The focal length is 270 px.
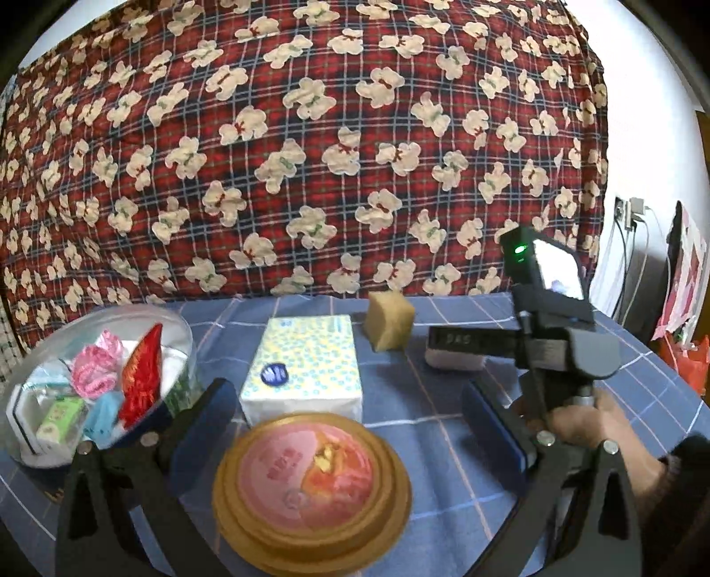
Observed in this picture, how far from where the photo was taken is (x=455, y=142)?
1.243 feet

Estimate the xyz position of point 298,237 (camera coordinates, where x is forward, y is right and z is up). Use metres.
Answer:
(0.420, -0.078, 0.106)

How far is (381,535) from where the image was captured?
0.100 metres

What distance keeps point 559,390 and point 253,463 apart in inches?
7.27

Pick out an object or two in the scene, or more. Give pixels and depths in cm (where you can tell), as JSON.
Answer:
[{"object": "yellow sponge block", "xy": [389, 326], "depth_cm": 31.4}, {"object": "tissue pack", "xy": [306, 366], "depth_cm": 21.6}, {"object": "round tin", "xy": [180, 337], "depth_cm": 25.5}, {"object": "socket", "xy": [626, 214]}]

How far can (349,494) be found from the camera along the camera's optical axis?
0.115m

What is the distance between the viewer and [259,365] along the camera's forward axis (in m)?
0.217

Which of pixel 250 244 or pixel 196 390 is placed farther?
pixel 250 244

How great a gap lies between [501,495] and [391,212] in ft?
1.346

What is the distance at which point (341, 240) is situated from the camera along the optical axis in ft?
1.431

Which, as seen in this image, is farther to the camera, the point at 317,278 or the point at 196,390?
the point at 317,278

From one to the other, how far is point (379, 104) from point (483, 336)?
36.9 cm

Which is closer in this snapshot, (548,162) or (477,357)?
(477,357)

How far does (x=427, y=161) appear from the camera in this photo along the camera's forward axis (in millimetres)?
390

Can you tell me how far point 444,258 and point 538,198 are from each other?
258mm

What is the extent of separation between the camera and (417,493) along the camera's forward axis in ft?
0.516

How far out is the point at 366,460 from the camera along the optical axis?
137 millimetres

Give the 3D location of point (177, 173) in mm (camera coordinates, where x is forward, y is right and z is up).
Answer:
(332, -270, 207)
